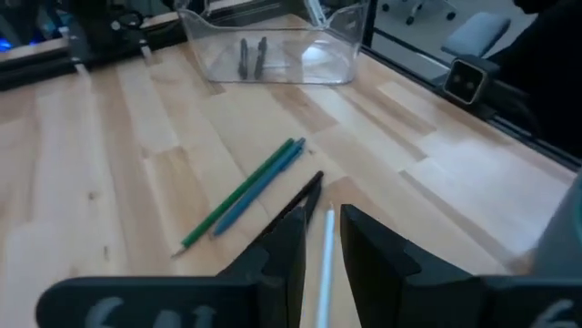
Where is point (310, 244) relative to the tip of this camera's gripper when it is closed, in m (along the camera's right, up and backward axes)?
(0.004, -0.047, -0.141)

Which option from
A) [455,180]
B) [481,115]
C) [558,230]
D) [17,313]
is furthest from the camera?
[481,115]

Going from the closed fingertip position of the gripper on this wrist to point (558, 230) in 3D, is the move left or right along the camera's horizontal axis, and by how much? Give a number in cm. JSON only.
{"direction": "right", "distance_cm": 16.1}

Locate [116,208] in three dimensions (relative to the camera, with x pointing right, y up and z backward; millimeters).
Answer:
(-176, -41, -290)

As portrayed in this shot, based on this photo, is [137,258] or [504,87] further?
[504,87]

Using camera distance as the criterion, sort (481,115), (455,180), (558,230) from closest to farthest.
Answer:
1. (558,230)
2. (455,180)
3. (481,115)

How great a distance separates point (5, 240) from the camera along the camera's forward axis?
0.270 metres

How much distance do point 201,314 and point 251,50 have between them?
1.355ft

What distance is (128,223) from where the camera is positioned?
0.277 metres

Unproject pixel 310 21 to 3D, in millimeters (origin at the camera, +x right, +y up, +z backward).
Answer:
(34, 297, -599)

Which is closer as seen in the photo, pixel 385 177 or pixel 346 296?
pixel 346 296

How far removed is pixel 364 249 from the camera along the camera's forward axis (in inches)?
3.04

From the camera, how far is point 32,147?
368 mm

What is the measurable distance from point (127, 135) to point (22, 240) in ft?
0.508

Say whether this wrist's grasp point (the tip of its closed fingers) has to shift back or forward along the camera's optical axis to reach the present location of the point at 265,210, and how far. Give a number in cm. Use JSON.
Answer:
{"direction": "forward", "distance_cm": 17.0}

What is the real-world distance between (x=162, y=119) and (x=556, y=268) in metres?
0.420

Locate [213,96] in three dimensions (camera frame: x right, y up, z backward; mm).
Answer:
(-117, 103, -428)

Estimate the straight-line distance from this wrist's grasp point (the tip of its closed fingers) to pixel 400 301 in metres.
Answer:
0.053

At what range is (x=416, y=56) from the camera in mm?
2355

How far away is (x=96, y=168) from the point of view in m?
0.334

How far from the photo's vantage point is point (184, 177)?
1.035 ft

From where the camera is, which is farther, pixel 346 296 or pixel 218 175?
pixel 218 175

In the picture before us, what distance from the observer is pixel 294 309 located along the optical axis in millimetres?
68

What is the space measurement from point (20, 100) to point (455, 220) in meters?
0.615

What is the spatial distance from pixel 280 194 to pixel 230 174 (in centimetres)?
6.2

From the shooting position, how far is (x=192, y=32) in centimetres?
39.7

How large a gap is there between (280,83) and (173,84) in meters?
0.170
